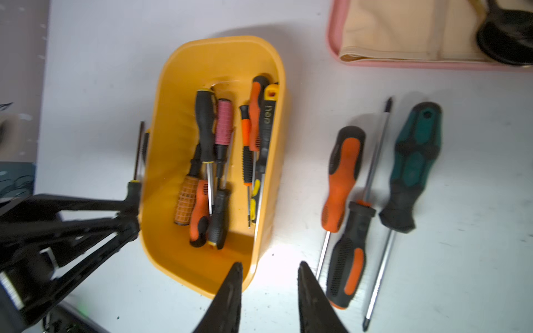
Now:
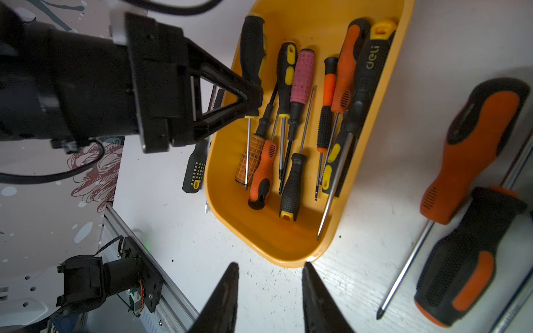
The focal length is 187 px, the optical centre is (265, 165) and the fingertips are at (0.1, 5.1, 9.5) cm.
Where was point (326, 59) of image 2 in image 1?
[240, 106]
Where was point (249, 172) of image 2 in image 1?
[186, 212]
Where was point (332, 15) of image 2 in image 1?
[239, 70]
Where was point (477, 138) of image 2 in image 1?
[342, 169]
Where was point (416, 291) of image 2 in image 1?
[326, 287]
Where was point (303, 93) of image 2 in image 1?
[224, 136]
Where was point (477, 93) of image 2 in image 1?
[339, 137]
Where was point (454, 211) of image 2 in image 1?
[339, 221]
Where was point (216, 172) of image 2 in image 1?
[152, 217]
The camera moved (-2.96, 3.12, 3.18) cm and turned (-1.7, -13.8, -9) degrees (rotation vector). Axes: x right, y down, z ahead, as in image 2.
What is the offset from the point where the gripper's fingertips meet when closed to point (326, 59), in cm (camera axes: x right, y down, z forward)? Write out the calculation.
Match in image 1: (240, 106)
Lens distortion: small
Corrected for the turn = (240, 106) rotated by (1.7, 13.8, 9) degrees = (295, 100)
Disparity in y = 100 - 59 = 41 px
Pixels from centre = 100 - 165 = -65 px
Depth = (focal length * move down - pixels from centre * move ahead) / disparity = (187 * 3.12 - (-65) * 3.18) / 41 = (583.44 - (-206.7)) / 41 = 790.14 / 41 = 19.3 cm
Right of the camera: about 6.2 cm
Down from the camera: about -10.2 cm
Offset = (right, down, depth) - fingertips = (6.2, -10.2, 19.3) - (0.1, 5.1, 9.5) = (6.1, -15.3, 9.8) cm
Between the fingers? no
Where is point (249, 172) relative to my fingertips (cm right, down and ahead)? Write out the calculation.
Match in image 1: (186, 212)
Lens distortion: small, but non-square pixels can throw off triangulation
Depth by eye: about 24.2 cm
Right of the camera = (x - centre x) * depth / focal length = (249 - 265) * 24.2 / 187 = -2.1 cm
Down from the camera = (y - centre y) * depth / focal length = (172 - 165) * 24.2 / 187 = 0.9 cm
Offset = (right, down, depth) - fingertips = (-2.1, 0.9, 24.2) - (0.1, 5.1, 9.5) = (-2.2, -4.2, 14.7) cm
Between the fingers? no
